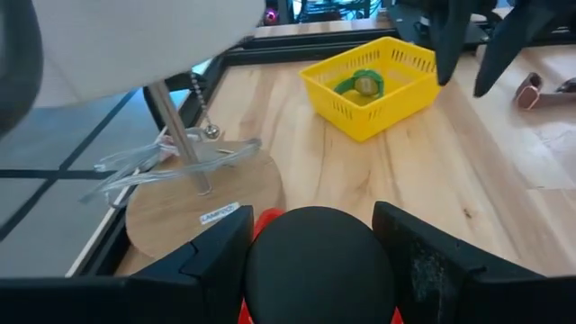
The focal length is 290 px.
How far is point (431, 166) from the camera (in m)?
0.294
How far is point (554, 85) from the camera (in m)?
0.371
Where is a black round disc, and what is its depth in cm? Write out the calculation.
Position in the image: (319, 280)
Edges: (247, 265), (389, 265)
Size in pixels = 389 - 247 = 142 px
Real size ≈ 4.1 cm
Distance = focal length × real size / size in pixels = 290 × 4.1 / 142 = 8.4 cm
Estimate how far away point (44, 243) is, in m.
1.370
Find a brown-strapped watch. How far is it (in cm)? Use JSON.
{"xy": [531, 99], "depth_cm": 33.3}
